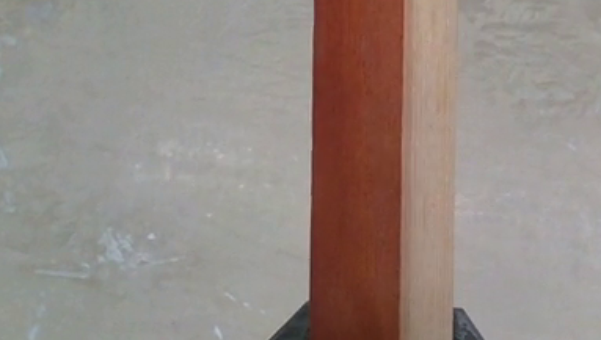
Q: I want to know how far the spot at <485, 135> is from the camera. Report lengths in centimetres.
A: 34.5 cm
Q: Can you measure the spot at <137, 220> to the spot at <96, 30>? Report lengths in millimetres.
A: 96 mm
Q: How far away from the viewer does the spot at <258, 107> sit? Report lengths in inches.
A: 13.9 in
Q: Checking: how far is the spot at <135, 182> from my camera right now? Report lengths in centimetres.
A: 35.7 cm
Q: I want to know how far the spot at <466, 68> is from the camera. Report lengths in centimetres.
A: 34.7 cm
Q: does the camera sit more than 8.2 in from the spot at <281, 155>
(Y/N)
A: Y
